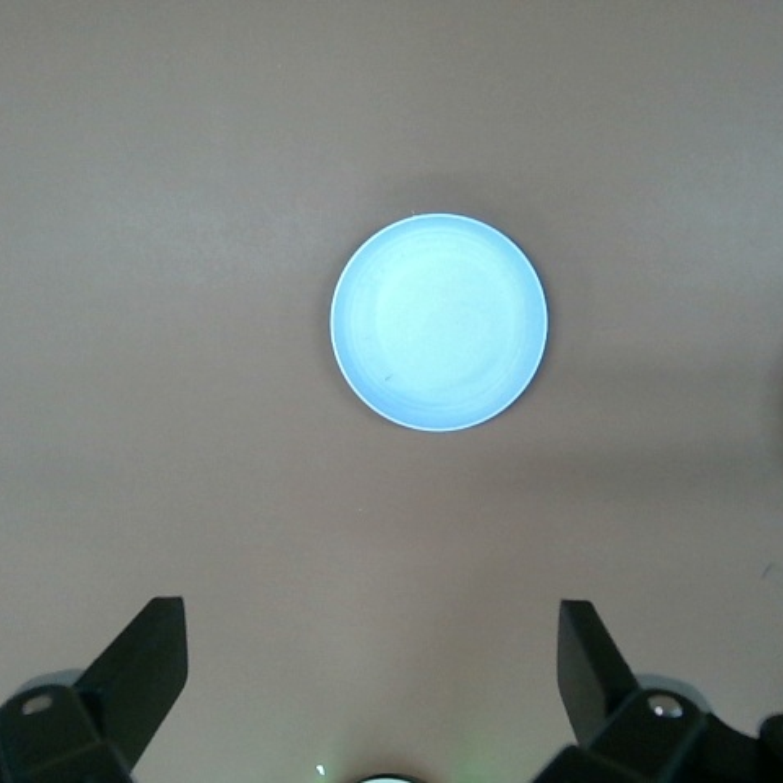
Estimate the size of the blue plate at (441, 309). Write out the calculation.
True size ≈ 19.8 cm
Opposite edges: (331, 322), (547, 322)
Size in pixels = 547 − 331 = 216 px
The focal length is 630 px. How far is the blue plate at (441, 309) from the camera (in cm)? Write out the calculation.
Depth = focal length × true size ÷ size in pixels = 630 × 19.8 ÷ 216 = 57.8 cm
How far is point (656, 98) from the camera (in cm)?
56.2
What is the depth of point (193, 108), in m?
0.582
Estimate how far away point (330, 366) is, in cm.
61.6
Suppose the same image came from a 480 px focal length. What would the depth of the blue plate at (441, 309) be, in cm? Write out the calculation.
Depth = focal length × true size ÷ size in pixels = 480 × 19.8 ÷ 216 = 44.0 cm
